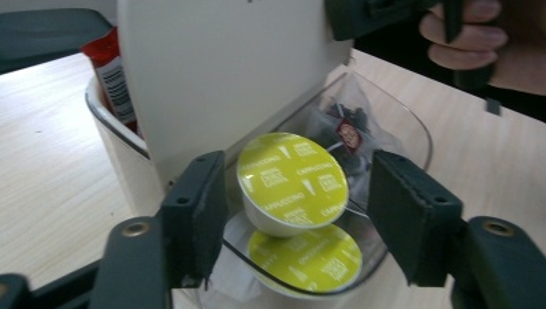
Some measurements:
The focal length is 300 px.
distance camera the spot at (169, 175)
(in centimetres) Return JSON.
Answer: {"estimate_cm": 10}
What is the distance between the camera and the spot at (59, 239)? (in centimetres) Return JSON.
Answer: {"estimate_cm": 22}
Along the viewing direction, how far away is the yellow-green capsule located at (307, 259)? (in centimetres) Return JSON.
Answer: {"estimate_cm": 13}
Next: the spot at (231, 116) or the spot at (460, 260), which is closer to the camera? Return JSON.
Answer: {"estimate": "spot at (460, 260)"}
